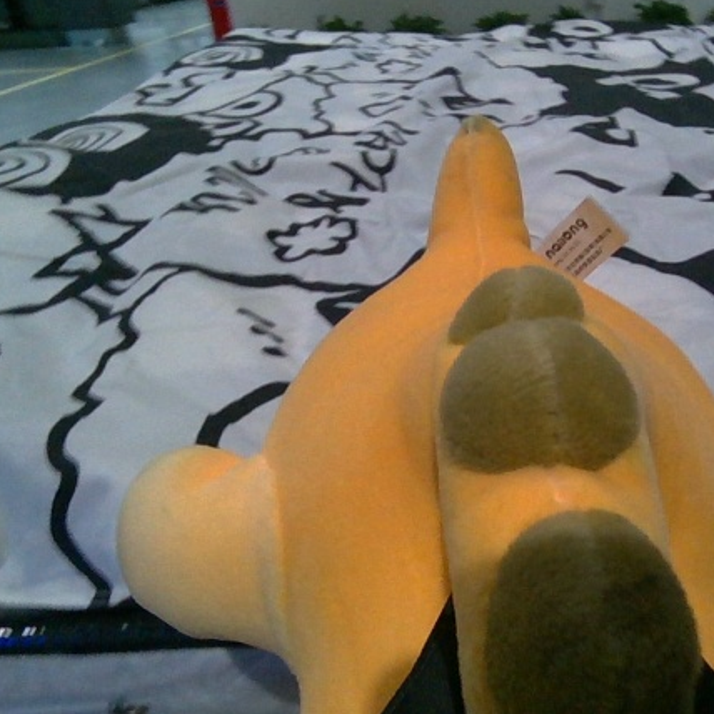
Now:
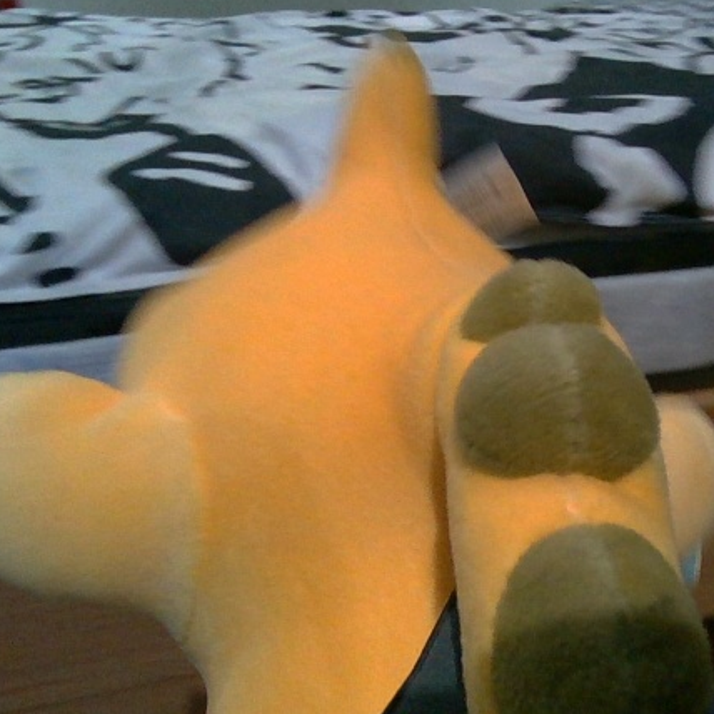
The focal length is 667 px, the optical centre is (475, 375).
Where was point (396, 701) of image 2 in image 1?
on the gripper
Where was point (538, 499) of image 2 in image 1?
moved
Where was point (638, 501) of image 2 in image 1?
on the gripper
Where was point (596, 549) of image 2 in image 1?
on the gripper
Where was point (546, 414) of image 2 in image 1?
moved
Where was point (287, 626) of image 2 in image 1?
moved
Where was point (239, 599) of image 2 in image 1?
moved
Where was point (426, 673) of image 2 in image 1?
on the gripper
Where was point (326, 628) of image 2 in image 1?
moved
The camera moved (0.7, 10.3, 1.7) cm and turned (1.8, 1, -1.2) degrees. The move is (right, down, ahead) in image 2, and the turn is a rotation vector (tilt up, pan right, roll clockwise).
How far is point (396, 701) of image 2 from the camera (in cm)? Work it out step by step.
Same point in image 1: it moves with the camera, so can't triangulate
Depth by eye: about 6.2 cm
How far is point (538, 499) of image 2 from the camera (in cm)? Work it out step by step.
Same point in image 1: it moved, so can't triangulate
Depth by eye: about 6.7 cm
